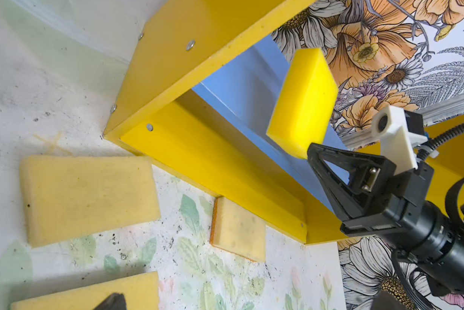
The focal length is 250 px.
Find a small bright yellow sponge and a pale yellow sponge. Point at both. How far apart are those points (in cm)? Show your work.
Small bright yellow sponge: pixel (308, 95), depth ~ 23.2 cm
Pale yellow sponge: pixel (85, 195), depth ~ 23.4 cm
Offset in the image plane ~ 22.3 cm
Depth offset = 23.4 - 23.2 = 0.2 cm
Straight-line distance = sqrt(offset in the image plane**2 + depth offset**2) = sqrt(22.3**2 + 0.2**2) = 22.3 cm
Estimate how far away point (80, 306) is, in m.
0.208
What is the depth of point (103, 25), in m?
0.323
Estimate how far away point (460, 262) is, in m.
0.240
